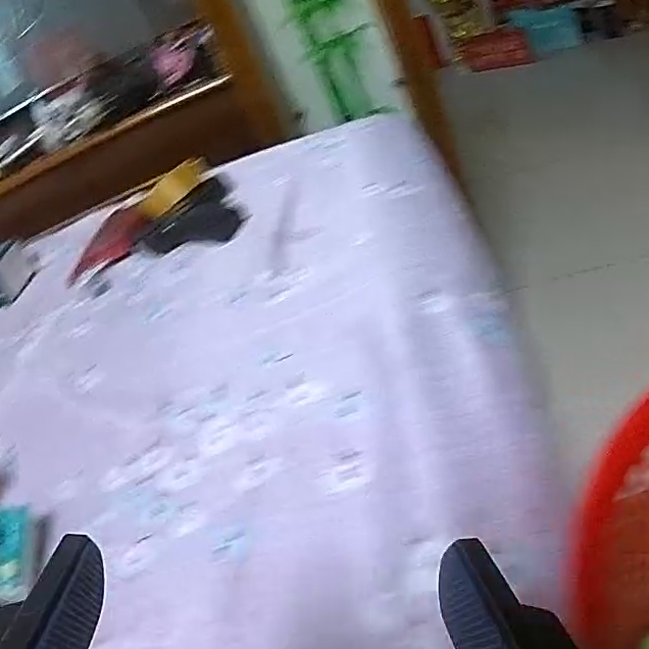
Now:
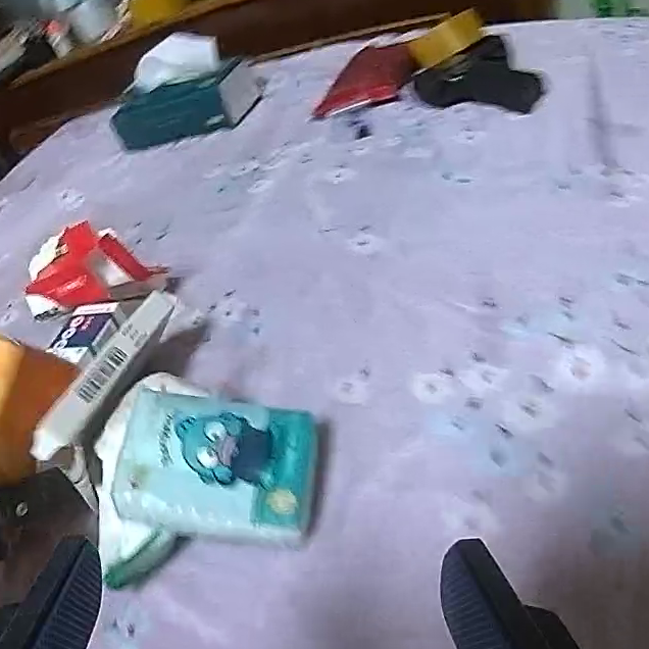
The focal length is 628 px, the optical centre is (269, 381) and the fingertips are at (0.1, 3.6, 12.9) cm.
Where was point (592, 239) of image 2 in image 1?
[249, 335]
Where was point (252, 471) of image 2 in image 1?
out of view
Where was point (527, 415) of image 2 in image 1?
[179, 479]
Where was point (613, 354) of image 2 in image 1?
[245, 419]
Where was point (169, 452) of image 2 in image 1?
out of view
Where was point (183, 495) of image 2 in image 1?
out of view
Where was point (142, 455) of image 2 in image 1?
out of view
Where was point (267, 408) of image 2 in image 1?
[1, 509]
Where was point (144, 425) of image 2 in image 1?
out of view
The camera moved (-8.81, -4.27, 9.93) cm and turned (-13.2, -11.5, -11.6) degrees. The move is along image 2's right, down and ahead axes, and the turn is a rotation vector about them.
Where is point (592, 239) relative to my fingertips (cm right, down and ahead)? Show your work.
In image 1: (249, 335)
Lens distortion: too large to triangulate
Estimated depth ≈ 29.8 cm
Right of the camera ≈ 17.3 cm
Down from the camera ≈ -7.6 cm
Offset = (right, down, depth) - fingertips = (17.3, -7.6, 29.8) - (0.1, 3.6, 12.9) = (17.2, -11.2, 16.9) cm
Between the fingers? no
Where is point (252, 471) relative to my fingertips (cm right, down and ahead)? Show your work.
In image 1: out of view, so can't triangulate
Estimated depth ≈ 24.1 cm
Right of the camera = (x - centre x) * depth / focal length = (252 - 269) * 24.1 / 628 = -0.7 cm
Down from the camera = (y - centre y) * depth / focal length = (471 - 381) * 24.1 / 628 = 3.5 cm
Offset = (right, down, depth) - fingertips = (-0.7, 3.5, 24.1) - (0.1, 3.6, 12.9) = (-0.8, -0.1, 11.2) cm
Between the fingers? no
